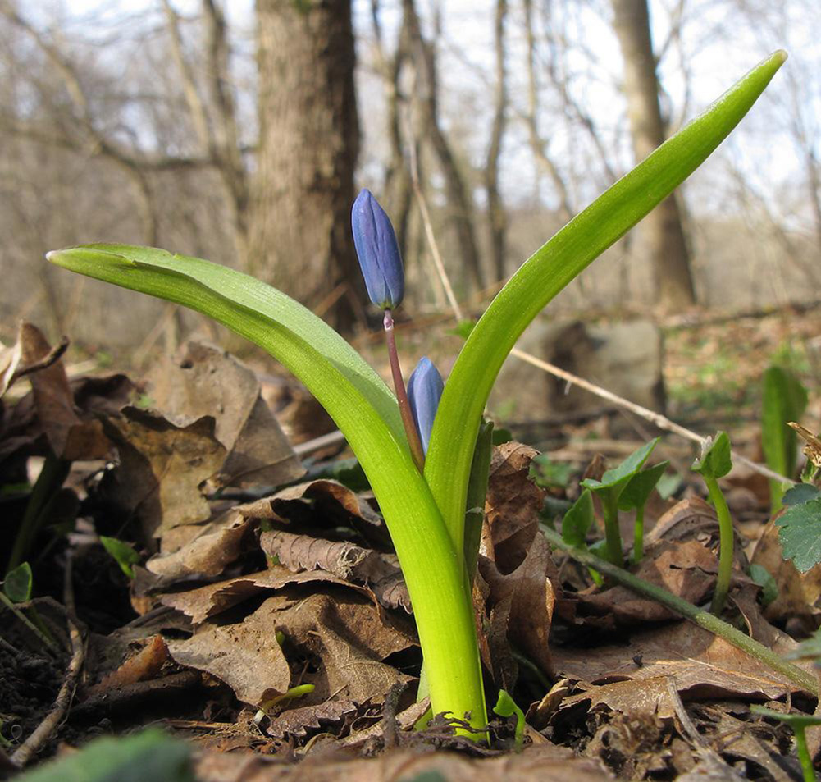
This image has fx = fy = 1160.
Please tell me how long the green shoot at (711, 473) is.
about 2.5 cm

To grasp the thin branch on ground at (64, 688), what opening width is needed?
about 0.2 cm

Depth of the purple flower stem from the viewer?
about 14.7 cm

